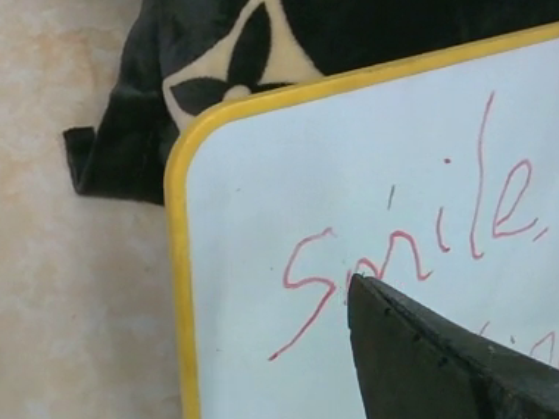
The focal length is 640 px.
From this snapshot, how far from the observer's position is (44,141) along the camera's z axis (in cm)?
46.3

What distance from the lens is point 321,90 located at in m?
0.232

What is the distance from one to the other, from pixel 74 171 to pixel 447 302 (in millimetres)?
271

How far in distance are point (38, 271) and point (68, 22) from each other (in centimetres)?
24.2

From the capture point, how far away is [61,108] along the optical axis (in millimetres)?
485

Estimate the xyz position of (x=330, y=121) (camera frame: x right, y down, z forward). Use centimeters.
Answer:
(1.7, -3.2, 23.9)

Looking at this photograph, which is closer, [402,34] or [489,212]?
[489,212]

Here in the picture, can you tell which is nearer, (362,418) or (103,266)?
(362,418)

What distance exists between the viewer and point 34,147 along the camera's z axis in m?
0.457

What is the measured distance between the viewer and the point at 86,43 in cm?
52.9

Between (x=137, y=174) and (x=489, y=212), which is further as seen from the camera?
(x=137, y=174)

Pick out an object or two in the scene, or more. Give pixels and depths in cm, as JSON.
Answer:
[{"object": "board", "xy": [440, 140], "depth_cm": 28.3}]

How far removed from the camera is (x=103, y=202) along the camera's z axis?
0.456m

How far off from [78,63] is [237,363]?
0.352 metres

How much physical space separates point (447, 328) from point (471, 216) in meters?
0.208

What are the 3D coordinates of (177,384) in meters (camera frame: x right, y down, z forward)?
(-0.067, 0.114, 0.409)

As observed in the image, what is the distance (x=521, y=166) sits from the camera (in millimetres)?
329

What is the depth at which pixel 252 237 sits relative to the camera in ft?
0.775
